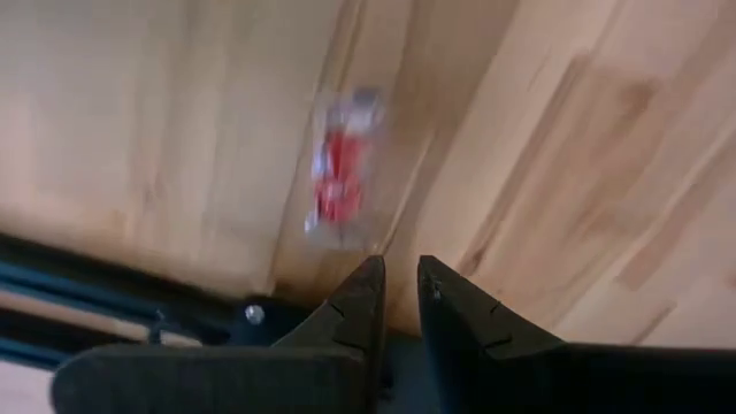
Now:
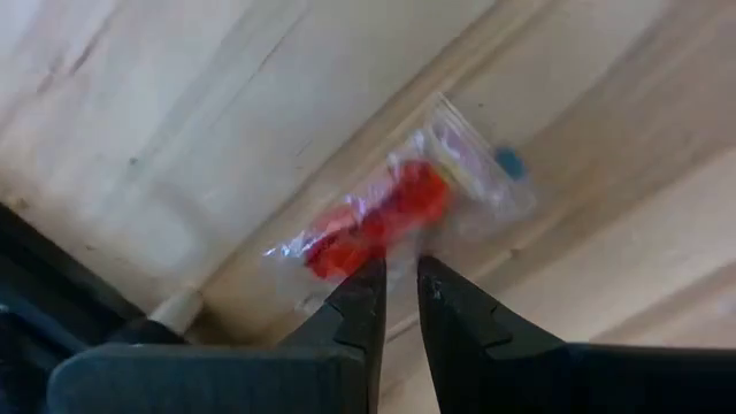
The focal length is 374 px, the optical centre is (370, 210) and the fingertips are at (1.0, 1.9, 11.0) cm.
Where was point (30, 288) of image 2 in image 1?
[187, 309]
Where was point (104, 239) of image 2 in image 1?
[207, 268]
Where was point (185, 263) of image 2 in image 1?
[253, 261]
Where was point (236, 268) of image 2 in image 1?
[284, 246]
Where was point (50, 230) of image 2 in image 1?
[181, 277]
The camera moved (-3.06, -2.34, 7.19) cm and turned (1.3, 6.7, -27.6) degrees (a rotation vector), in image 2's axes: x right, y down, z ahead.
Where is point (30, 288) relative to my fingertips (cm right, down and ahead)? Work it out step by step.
In image 1: (187, 309)
Lens distortion: small
Without the rotation = (187, 309) rotated by (-1.3, -6.7, 27.6) degrees = (100, 211)
Disparity in y = 211 - 288 = -77 px
Pixels from centre = 211 - 210 = 1 px
Depth = (focal length * move down - pixels from centre * move ahead) / disparity = (374 * (-2.34) - 1 * 7.19) / (-77) = (-875.16 - 7.19) / (-77) = -882.35 / (-77) = 11.5 cm
Right of the camera = (x - centre x) * depth / focal length = (30 - 370) * 11.5 / 374 = -10.5 cm
Down from the camera = (y - centre y) * depth / focal length = (288 - 210) * 11.5 / 374 = 2.4 cm
Offset = (right, down, depth) - fingertips = (-10.5, 2.4, 11.5) - (1.0, 1.9, 11.0) = (-11.5, 0.5, 0.5) cm
Would closing now pinch that exact spot? no
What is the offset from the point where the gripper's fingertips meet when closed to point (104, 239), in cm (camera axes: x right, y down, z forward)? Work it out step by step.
In image 1: (207, 268)
Lens distortion: small
Without the rotation = (207, 268) rotated by (-1.3, -6.7, 27.6) degrees = (142, 182)
Disparity in y = 182 - 239 = -57 px
Pixels from centre = 182 - 210 = -28 px
Depth = (focal length * move down - pixels from centre * move ahead) / disparity = (374 * (-2.34) - (-28) * 7.19) / (-57) = (-875.16 - (-201.32)) / (-57) = -673.84 / (-57) = 11.8 cm
Right of the camera = (x - centre x) * depth / focal length = (104 - 370) * 11.8 / 374 = -8.4 cm
Down from the camera = (y - centre y) * depth / focal length = (239 - 210) * 11.8 / 374 = 0.9 cm
Offset = (right, down, depth) - fingertips = (-8.4, 0.9, 11.8) - (1.0, 1.9, 11.0) = (-9.4, -1.0, 0.8) cm
Would closing now pinch that exact spot? no
